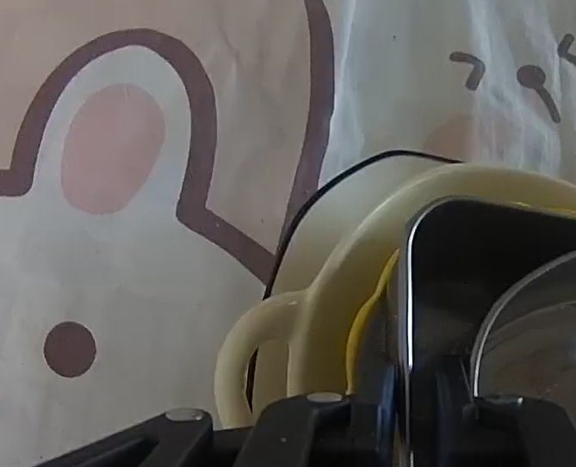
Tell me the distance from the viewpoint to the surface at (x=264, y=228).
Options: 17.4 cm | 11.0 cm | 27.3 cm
27.3 cm
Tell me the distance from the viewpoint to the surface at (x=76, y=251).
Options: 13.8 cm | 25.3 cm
25.3 cm
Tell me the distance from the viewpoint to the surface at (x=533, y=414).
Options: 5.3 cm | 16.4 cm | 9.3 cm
9.3 cm
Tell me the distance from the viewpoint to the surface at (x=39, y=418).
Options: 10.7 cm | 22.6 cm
22.6 cm
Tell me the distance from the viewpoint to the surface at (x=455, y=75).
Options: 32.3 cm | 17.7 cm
32.3 cm
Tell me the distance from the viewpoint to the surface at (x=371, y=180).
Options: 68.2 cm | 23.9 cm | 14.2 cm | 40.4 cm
23.9 cm
